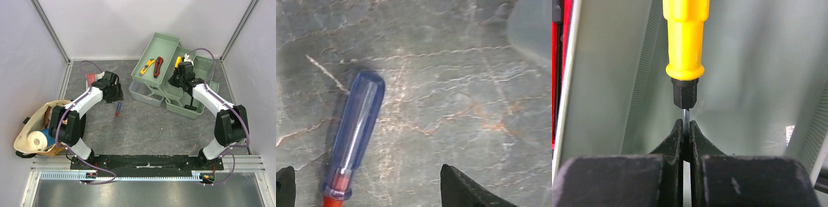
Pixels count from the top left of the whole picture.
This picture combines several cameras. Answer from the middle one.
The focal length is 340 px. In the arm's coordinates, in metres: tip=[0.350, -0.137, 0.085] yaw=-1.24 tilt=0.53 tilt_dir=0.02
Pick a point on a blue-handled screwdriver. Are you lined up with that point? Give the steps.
Blue-handled screwdriver: pixel (354, 132)
Spot straight below the gripper: (350, 131)
Gap right in the image ~ 0.002 m
Gap up in the image ~ -0.001 m
Image right, in the arm's axes = (cos(yaw), sin(yaw)) = (cos(-1.24), sin(-1.24)) = (0.325, -0.946)
Image up, in the arm's axes = (-sin(yaw), cos(yaw)) = (0.946, 0.325)
Move = gap right * image right + gap up * image up = 0.002 * (0.325, -0.946) + (-0.001) * (0.946, 0.325) = (0.000, -0.002) m
Target = tip + move = (0.350, -0.137) + (0.000, -0.002) = (0.350, -0.139) m
Distance to move = sqrt(0.000**2 + (-0.002)**2) = 0.002 m
Lined up (within 0.02 m)? 0.002 < 0.02, so yes
